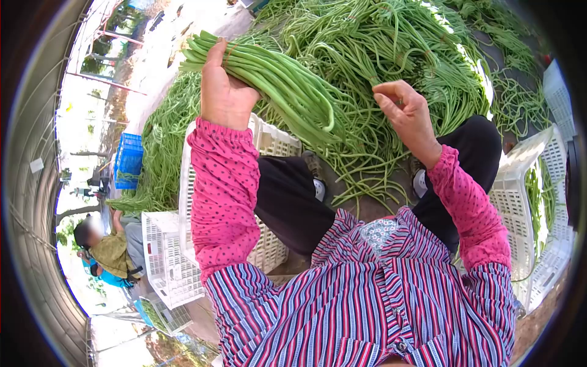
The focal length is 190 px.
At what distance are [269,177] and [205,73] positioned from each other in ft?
0.834

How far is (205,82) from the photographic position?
6.70 inches

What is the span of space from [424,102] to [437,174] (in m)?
0.102

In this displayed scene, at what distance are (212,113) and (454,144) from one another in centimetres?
42.9

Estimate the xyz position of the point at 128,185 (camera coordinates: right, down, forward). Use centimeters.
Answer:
(-207.7, 1.1, 165.4)

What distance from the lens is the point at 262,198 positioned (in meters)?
0.394

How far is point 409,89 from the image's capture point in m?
0.199

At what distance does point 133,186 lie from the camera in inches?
66.71

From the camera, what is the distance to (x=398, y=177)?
666 mm

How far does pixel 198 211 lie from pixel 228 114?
13.6cm

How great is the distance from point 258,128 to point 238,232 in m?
0.344

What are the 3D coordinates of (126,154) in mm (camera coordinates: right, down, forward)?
(-1856, -327, 1428)

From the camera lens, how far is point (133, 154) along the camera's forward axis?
1.485 m

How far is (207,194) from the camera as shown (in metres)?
0.220

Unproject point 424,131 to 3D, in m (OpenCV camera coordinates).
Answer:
(0.172, -0.070, 0.198)

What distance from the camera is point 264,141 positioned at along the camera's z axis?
557 millimetres

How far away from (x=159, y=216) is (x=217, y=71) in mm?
1217

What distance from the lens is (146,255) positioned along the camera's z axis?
3.260 feet
